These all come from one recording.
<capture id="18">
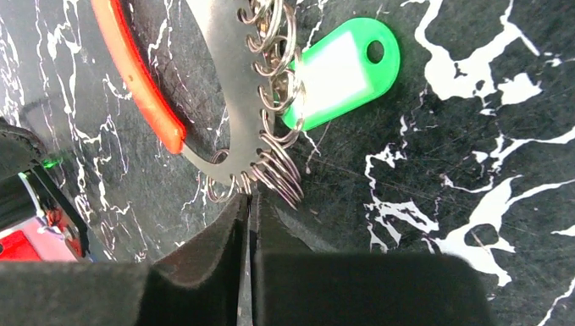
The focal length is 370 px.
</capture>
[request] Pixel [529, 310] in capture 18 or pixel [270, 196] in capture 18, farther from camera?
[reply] pixel [270, 196] in capture 18
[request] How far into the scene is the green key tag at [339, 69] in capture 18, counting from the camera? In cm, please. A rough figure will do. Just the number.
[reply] 10
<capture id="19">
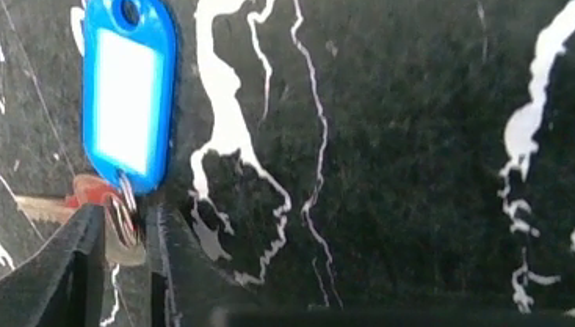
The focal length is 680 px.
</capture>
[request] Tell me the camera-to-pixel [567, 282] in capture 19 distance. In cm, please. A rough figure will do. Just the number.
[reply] 10
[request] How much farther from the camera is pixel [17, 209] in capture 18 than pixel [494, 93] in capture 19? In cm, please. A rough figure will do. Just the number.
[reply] 29
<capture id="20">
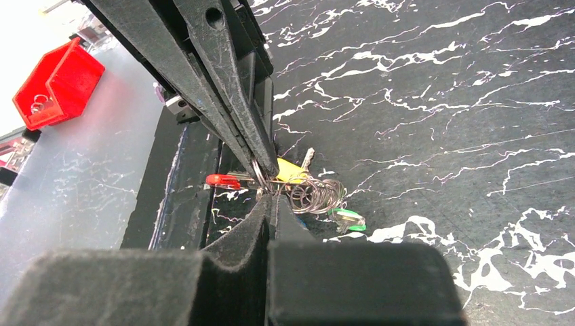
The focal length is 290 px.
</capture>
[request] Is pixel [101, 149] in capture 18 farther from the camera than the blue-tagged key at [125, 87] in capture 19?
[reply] Yes
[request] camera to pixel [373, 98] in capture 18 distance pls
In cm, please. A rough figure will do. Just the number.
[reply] 10
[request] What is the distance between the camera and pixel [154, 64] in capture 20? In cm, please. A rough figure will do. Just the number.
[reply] 14
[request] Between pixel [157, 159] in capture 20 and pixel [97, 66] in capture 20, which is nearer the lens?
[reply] pixel [157, 159] in capture 20
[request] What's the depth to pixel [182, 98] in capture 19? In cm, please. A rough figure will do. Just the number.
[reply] 13
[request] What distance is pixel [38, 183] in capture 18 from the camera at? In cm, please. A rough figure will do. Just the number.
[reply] 39
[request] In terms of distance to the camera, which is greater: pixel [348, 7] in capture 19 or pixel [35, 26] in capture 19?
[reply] pixel [35, 26] in capture 19
